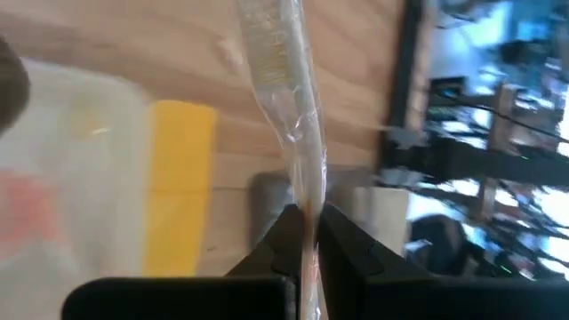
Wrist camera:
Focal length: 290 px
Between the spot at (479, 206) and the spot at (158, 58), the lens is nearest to the spot at (158, 58).
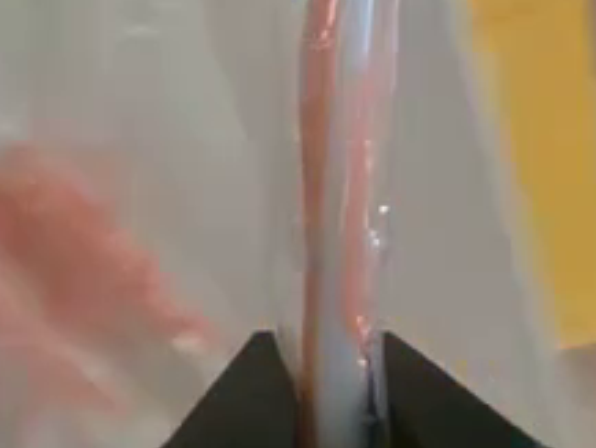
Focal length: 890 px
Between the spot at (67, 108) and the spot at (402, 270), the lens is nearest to the spot at (67, 108).
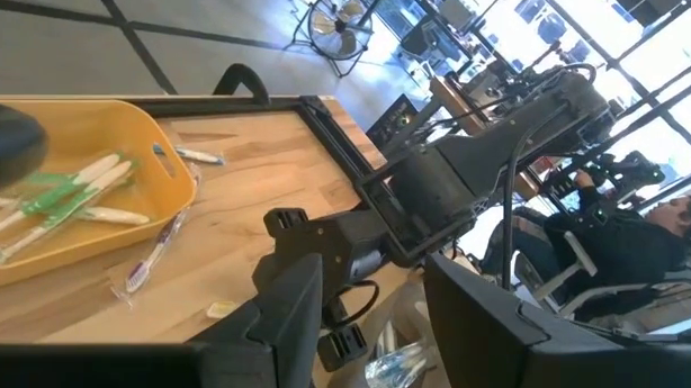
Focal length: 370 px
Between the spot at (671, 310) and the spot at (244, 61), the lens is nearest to the spot at (244, 61).
